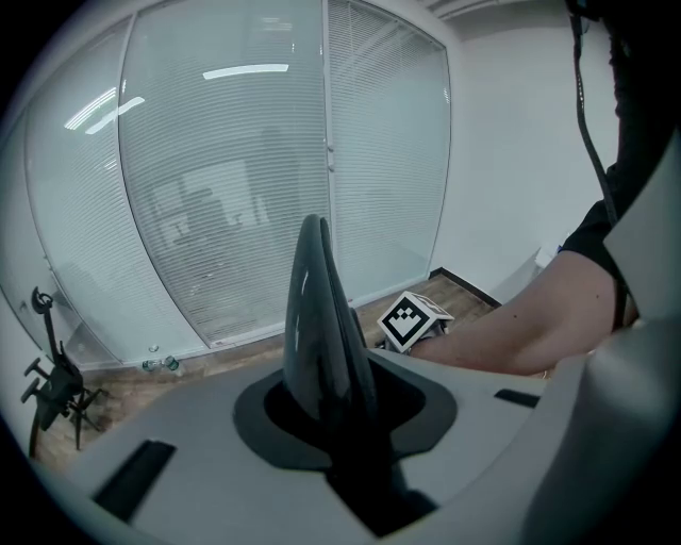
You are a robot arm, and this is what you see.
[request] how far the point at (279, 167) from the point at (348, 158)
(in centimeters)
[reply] 41.3 centimeters.
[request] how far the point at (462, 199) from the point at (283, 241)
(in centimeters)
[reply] 166.5 centimeters.
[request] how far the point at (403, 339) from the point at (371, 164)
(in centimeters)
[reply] 107.9 centimeters.
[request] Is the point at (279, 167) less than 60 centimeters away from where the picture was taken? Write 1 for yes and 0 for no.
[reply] 0
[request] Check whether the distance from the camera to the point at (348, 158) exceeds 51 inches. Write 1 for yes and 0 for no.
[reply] 0
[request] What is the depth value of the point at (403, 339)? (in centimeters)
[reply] 22.6 centimeters.
